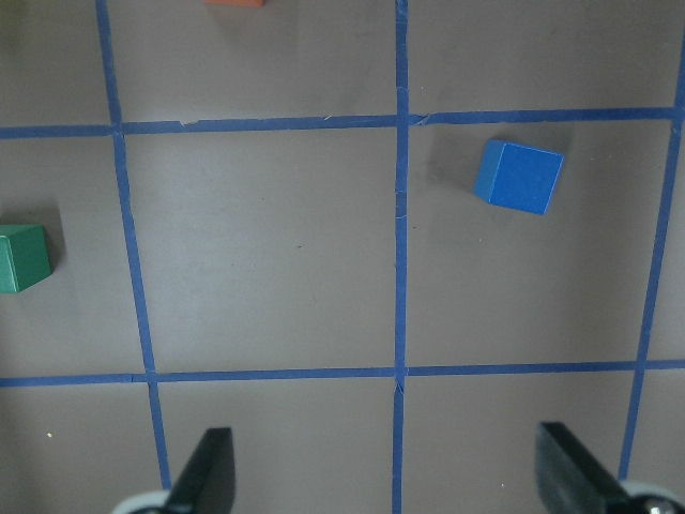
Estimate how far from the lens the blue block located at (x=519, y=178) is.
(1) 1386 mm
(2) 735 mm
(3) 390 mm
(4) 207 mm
(3) 390 mm

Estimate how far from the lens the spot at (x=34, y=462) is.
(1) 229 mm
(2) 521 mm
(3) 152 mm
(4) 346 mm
(2) 521 mm

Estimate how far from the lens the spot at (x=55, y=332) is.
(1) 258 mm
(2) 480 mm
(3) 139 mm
(2) 480 mm

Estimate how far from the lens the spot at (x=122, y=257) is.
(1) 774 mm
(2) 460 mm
(2) 460 mm

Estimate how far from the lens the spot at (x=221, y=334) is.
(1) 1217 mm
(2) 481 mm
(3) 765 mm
(2) 481 mm

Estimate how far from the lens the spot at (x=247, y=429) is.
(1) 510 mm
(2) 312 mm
(1) 510 mm

